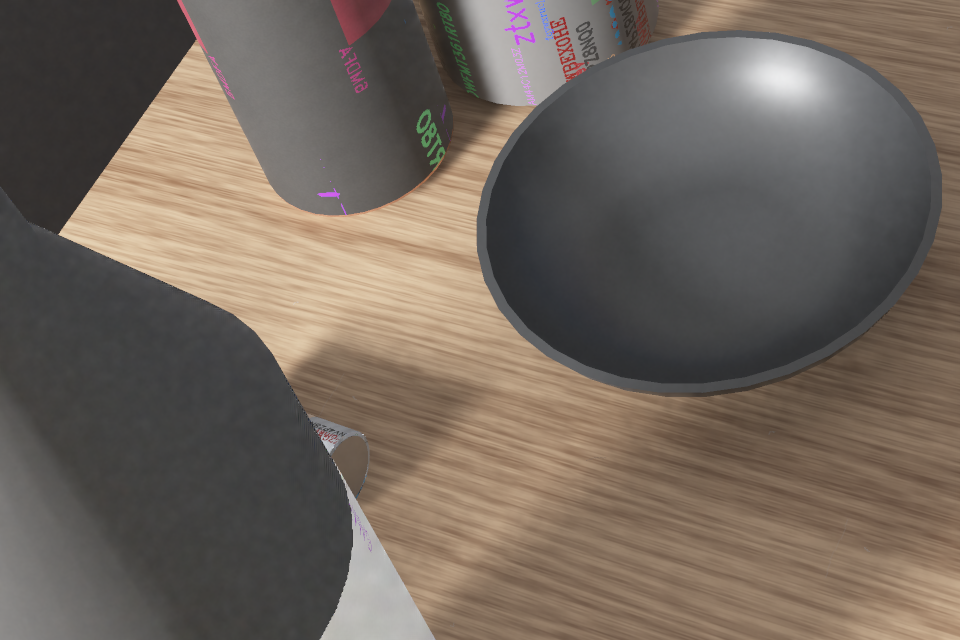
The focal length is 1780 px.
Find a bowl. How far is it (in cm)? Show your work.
Position in the image: (709, 213)
Opposite edges: (482, 270), (937, 156)
Size in the image = sqrt((937 - 482)**2 + (270 - 156)**2) = 469 px
Actual size ~ 13.3 cm
Depth = focal length * actual size / size in the image = 1780 * 13.3 / 469 = 50.5 cm
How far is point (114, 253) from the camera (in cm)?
59.8
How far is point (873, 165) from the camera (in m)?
0.53
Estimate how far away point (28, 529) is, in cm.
27.2
